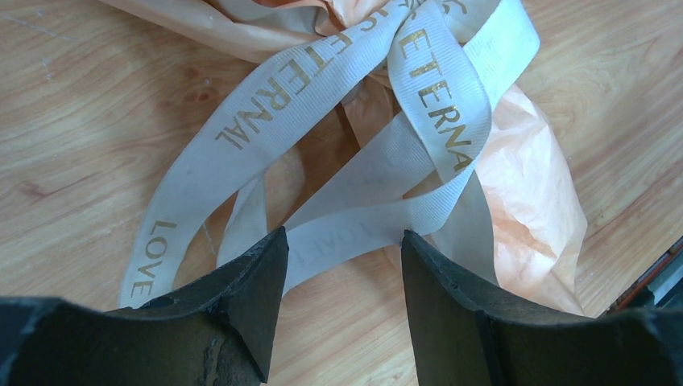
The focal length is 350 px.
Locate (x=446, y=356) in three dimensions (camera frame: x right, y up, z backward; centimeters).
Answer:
(2.4, -3.9, -8.4)

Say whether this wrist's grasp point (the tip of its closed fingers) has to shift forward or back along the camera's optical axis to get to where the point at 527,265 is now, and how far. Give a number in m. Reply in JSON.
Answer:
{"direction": "forward", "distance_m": 0.027}

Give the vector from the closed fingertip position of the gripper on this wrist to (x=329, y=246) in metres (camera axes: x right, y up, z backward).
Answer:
(-0.006, -0.004, 0.000)

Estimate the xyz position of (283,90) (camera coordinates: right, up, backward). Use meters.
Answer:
(-0.020, 0.033, -0.108)

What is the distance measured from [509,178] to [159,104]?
0.499ft

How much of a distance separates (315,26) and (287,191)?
3.31 inches

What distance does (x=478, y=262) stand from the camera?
129 millimetres

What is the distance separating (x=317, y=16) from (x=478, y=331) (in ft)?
0.34

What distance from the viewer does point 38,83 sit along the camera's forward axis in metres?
0.14

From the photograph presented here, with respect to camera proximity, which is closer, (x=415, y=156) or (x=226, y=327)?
(x=226, y=327)

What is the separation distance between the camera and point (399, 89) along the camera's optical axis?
11.1 centimetres

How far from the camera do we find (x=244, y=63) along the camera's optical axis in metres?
0.17

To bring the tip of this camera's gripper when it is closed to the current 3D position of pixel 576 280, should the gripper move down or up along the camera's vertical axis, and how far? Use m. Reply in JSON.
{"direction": "down", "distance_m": 0.049}

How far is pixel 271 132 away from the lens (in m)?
0.12

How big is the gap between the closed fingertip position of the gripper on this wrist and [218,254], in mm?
57

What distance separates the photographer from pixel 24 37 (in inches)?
5.22

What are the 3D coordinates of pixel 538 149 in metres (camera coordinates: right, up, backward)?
(0.078, 0.019, -0.141)

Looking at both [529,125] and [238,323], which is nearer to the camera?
[238,323]

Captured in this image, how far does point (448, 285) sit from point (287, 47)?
8.5 cm

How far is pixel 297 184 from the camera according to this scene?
0.18 metres

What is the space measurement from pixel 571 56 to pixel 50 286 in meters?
0.34

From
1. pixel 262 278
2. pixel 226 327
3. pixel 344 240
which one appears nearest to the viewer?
pixel 226 327

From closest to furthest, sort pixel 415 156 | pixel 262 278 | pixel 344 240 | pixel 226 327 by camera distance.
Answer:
pixel 226 327, pixel 262 278, pixel 415 156, pixel 344 240

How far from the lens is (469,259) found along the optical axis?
0.429ft

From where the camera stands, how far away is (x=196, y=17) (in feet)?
0.31

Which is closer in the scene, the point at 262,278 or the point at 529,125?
the point at 262,278

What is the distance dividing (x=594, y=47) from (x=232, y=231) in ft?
0.98
